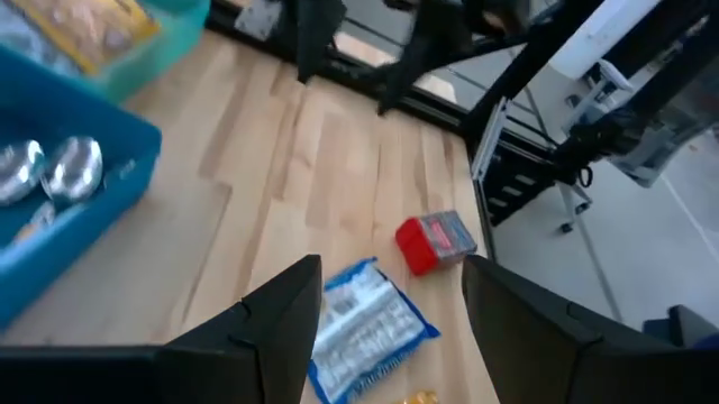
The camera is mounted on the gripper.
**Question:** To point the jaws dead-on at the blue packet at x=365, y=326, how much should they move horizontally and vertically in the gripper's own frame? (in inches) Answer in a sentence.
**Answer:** The alignment correction needed for the blue packet at x=365, y=326 in the end effector's frame is 0.3 inches left and 6.6 inches down.

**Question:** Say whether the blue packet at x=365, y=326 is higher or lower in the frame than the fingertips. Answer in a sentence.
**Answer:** In the frame, the blue packet at x=365, y=326 appears lower than the fingertips.

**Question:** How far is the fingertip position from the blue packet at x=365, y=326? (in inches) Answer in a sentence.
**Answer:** From the fingertips, the distance to the blue packet at x=365, y=326 comes to 9.9 inches.

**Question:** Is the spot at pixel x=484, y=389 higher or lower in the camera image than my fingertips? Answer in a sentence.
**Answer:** In the camera image, the spot at pixel x=484, y=389 appears lower than the fingertips.

